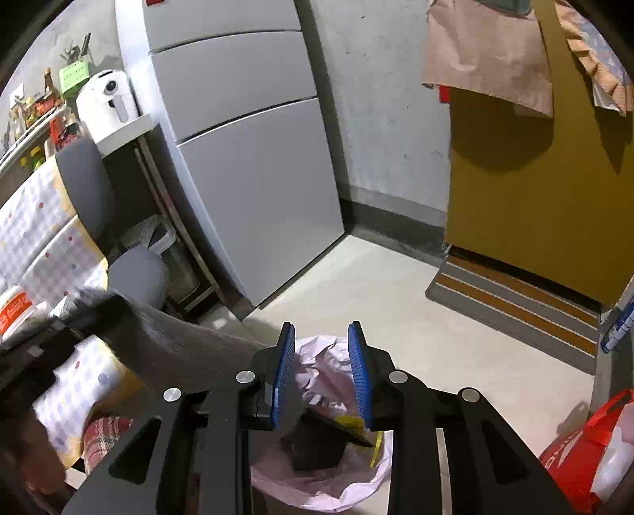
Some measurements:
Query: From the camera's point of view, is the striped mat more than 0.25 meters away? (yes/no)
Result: Yes.
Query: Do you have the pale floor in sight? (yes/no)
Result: Yes.
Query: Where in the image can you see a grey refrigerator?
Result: (x=246, y=150)
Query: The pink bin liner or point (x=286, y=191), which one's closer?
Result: The pink bin liner.
